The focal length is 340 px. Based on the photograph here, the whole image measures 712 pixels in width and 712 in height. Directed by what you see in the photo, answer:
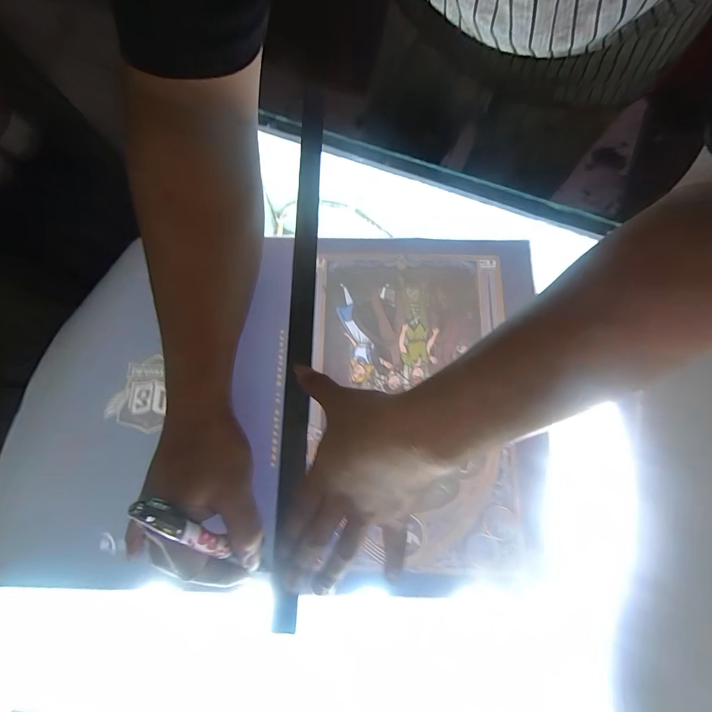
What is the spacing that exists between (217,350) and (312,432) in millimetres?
108

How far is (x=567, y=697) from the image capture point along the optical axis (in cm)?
29.2

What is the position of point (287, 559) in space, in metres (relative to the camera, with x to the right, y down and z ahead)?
(-0.054, 0.162, 0.273)

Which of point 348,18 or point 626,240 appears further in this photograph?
point 348,18

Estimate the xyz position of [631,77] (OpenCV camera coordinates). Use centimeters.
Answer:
(29.9, -30.2, 37.2)

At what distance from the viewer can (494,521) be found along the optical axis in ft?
0.928

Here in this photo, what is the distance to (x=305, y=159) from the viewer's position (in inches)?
14.15

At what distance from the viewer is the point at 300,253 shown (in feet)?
1.110

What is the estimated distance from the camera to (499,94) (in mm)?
429

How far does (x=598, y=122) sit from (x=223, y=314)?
1.634 feet

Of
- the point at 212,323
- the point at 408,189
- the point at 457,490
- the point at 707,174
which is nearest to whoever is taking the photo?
the point at 707,174

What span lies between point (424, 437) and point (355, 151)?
0.316 m

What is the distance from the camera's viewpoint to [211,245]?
243mm

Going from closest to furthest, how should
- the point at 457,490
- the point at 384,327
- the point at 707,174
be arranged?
the point at 707,174 → the point at 457,490 → the point at 384,327

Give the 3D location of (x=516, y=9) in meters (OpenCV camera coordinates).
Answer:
(0.090, -0.193, 0.191)

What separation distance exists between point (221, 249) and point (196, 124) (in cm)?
7.7

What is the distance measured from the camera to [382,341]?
0.319 metres

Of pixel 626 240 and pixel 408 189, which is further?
pixel 408 189

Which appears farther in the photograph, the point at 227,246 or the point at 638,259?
the point at 227,246

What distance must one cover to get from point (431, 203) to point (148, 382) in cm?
37.9

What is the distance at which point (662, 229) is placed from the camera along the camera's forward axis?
18.0 cm

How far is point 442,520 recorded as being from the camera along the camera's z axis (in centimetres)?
28.5

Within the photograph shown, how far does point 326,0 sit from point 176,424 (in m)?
0.625
